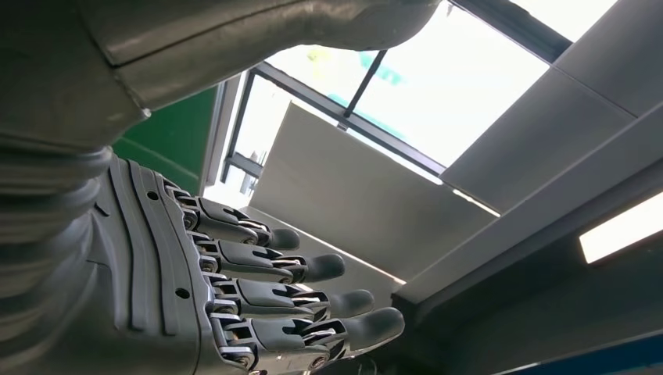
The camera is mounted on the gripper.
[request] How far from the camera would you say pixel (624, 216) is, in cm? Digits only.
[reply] 164.2
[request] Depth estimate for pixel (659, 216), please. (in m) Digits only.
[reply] 1.517
